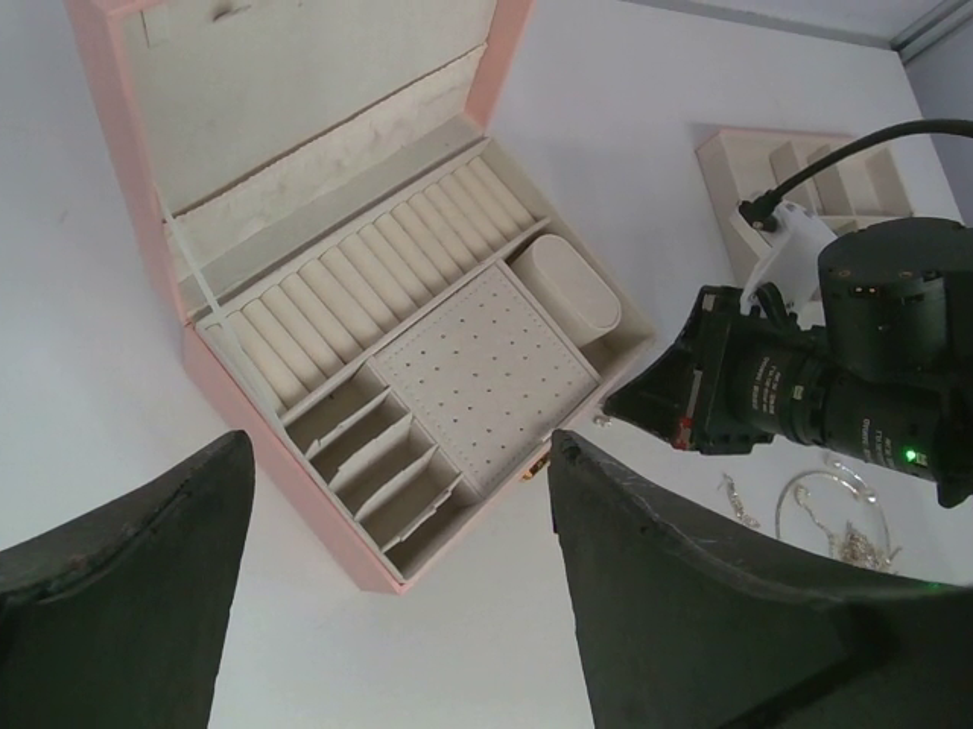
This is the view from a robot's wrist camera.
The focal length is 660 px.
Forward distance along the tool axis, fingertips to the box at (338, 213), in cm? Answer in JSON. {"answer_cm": 22.4}
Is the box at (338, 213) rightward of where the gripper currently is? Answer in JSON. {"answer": false}
